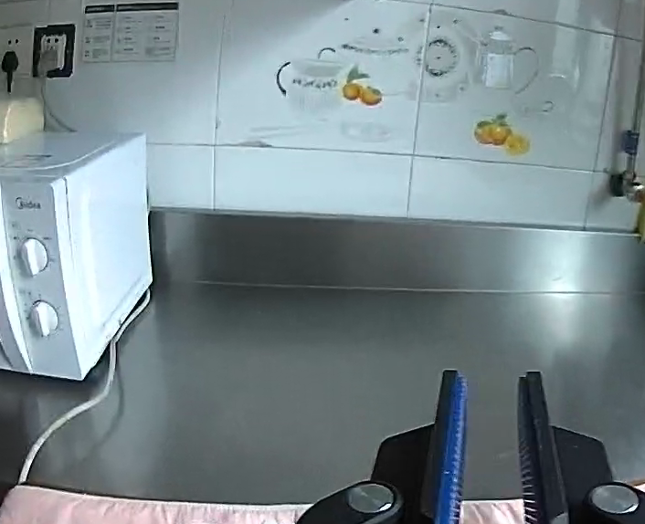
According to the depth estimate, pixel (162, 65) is 0.87 m from the camera.
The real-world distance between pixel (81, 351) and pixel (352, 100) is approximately 0.56 m.
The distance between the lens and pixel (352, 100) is 0.89 m.
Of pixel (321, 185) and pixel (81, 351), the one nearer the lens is pixel (81, 351).
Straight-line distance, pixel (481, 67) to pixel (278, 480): 0.70 m.
